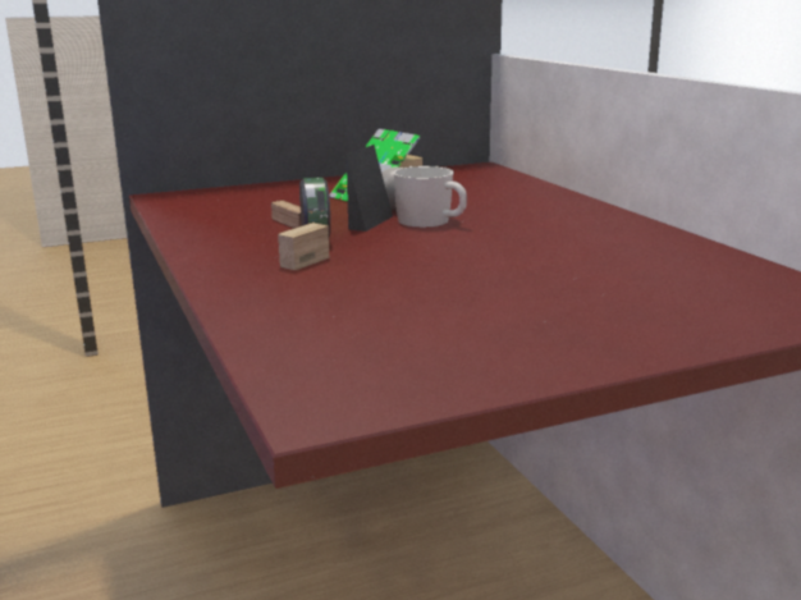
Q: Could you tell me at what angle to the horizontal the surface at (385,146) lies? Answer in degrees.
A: 42
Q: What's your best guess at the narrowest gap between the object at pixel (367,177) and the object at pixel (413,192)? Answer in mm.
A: 13
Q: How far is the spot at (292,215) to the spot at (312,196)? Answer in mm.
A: 117
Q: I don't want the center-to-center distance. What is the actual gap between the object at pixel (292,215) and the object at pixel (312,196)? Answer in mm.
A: 15
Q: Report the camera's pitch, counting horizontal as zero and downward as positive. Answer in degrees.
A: 20
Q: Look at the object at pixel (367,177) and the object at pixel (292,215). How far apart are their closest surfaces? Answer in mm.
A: 55
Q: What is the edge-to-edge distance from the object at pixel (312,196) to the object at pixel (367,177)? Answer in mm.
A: 33
